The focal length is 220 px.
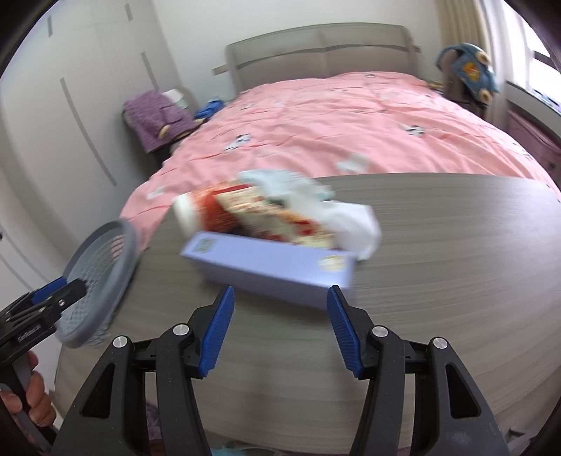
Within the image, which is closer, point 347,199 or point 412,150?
point 347,199

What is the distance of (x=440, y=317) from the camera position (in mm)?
131

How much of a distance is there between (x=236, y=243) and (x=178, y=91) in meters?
2.148

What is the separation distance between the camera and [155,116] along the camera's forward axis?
112.3cm

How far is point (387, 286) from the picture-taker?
0.166m

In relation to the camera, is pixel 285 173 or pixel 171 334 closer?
pixel 171 334

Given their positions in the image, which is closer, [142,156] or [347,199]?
[347,199]

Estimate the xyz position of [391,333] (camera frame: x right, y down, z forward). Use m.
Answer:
(0.044, 0.039, 0.071)

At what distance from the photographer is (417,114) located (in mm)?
545

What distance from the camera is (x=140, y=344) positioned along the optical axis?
67 millimetres

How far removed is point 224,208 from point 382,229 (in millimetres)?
166

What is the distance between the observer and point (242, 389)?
13.5cm

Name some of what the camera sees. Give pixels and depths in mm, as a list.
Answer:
- box (270, 268): 155 mm
- table (456, 281): 145 mm
- crumpled wrapper (316, 210): 185 mm

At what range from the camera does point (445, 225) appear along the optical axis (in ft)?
0.614

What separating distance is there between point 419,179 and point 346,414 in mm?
283

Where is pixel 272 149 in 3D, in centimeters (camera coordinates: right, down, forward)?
(-2.2, -23.6, 56.2)

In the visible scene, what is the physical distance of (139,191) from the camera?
64.8cm

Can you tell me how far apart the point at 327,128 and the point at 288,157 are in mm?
179
